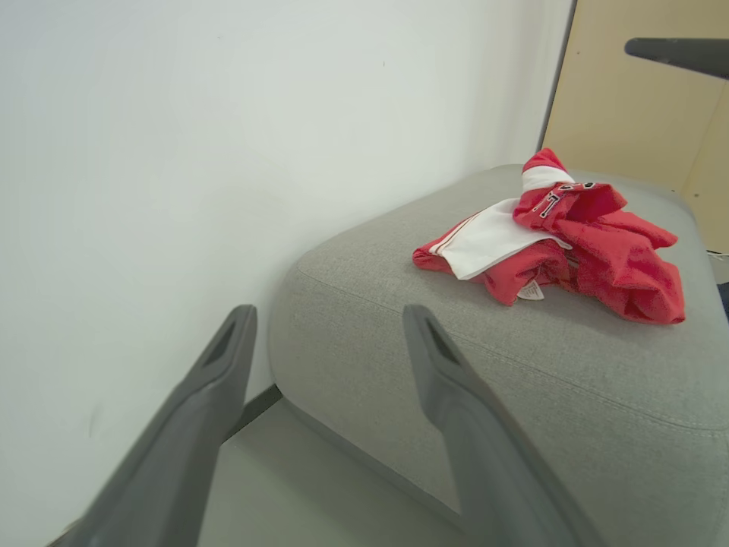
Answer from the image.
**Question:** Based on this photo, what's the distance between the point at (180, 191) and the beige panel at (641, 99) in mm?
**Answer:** 1674

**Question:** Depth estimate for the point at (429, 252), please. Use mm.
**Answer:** 451

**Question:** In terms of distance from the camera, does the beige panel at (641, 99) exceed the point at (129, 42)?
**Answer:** Yes

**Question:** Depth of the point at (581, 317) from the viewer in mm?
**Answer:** 392

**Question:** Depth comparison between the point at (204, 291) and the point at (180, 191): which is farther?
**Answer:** point at (204, 291)

